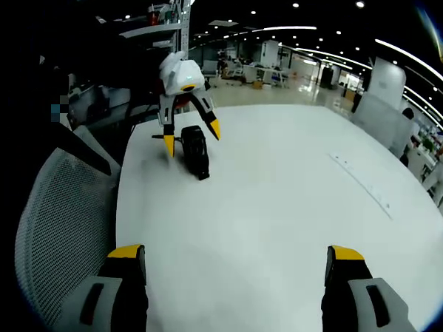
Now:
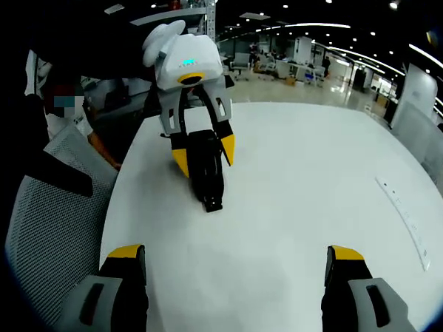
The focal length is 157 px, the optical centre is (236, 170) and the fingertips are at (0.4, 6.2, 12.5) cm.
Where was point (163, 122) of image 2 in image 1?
[160, 116]
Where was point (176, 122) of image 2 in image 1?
[169, 116]
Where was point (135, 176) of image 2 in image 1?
[137, 165]
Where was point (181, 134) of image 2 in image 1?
[171, 125]
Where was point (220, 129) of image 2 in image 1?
[207, 117]
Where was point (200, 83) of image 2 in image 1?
[192, 90]
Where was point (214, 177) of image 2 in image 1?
[202, 155]
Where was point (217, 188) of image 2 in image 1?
[205, 164]
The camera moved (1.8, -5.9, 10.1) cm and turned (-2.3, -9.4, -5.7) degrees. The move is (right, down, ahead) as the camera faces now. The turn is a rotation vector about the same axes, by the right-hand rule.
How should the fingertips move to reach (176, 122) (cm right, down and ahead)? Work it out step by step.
Same point in image 1: (169, 116)
Lens distortion: too large to triangulate
Estimated depth ≈ 19.3 cm
Right of the camera ≈ -8.1 cm
Down from the camera ≈ -6.5 cm
From the fingertips = (right, down, depth) − fingertips = (-8.1, -6.5, 19.3) − (0.4, 6.2, 12.5) = (-8.5, -12.7, 6.8) cm
Between the fingers? no
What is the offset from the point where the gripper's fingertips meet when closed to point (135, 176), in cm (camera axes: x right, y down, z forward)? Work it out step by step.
Same point in image 1: (137, 165)
Lens distortion: significant, but it mostly cancels in the depth
Corrected for the turn = (137, 165) rotated by (2.3, 9.4, 5.7) degrees = (171, 152)
Disparity in x = 171 − 135 = 36 px
Pixels from centre = 171 − 236 = -65 px
Depth = (focal length × move right − pixels from centre × move ahead) / disparity = (157 × 1.8 − (-65) × 10.1) / 36 = (282.6 − (-656.5)) / 36 = 939.1 / 36 = 26.1 cm
Right of the camera ≈ -19.7 cm
Down from the camera ≈ 1.1 cm
From the fingertips = (right, down, depth) − fingertips = (-19.7, 1.1, 26.1) − (0.4, 6.2, 12.5) = (-20.1, -5.1, 13.6) cm
Between the fingers? no
